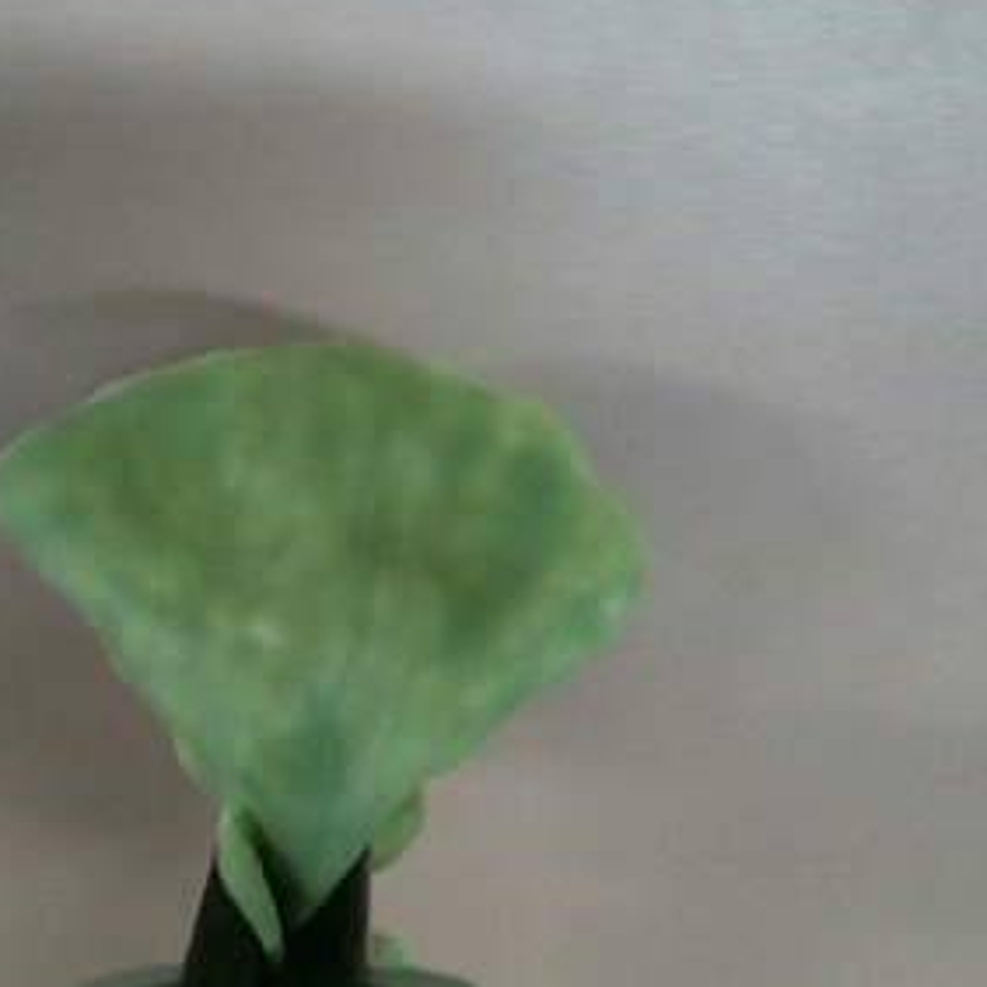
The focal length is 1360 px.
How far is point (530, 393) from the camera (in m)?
0.210
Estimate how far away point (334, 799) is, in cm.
15.2
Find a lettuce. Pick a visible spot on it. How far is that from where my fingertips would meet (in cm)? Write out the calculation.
Where the fingertips would meet: pixel (293, 901), depth ≈ 16.4 cm
Lettuce: pixel (313, 593), depth ≈ 16.1 cm
Forward = object depth - fingertip depth = 16.1 - 16.4 = -0.3 cm
Right of the fingertips ≈ 0.3 cm
Down from the fingertips ≈ -3.8 cm
Total distance = √(forward² + right² + down²) = √((-0.3)² + 0.3² + (-3.8)²) = 3.8 cm
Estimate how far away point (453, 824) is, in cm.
22.6
